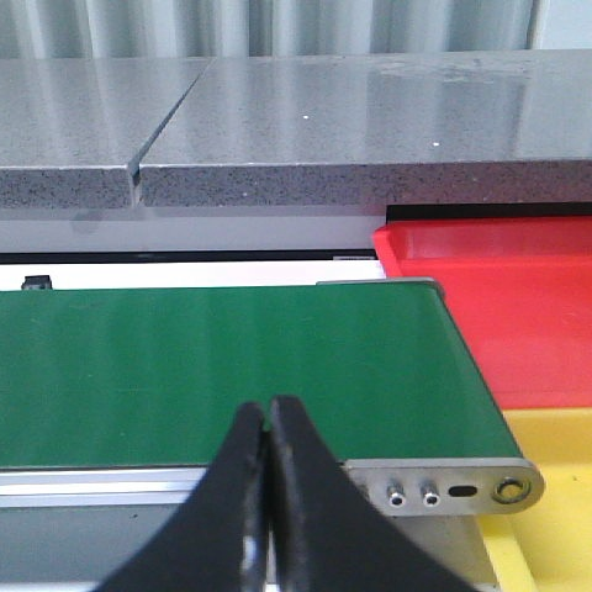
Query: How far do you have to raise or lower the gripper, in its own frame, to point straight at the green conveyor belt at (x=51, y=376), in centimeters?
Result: down: 8.1 cm
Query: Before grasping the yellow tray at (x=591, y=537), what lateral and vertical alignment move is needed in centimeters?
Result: right: 15.5 cm and down: 14.9 cm
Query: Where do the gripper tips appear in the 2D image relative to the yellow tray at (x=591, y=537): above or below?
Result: above
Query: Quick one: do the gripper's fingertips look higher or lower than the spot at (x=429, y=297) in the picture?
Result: lower
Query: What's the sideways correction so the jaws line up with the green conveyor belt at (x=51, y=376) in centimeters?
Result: left: 11.1 cm
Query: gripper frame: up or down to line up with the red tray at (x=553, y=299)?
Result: down
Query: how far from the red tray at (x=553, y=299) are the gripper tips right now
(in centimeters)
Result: ~44.2 cm
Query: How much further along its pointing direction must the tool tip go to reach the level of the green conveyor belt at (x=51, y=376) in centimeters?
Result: ~17.1 cm
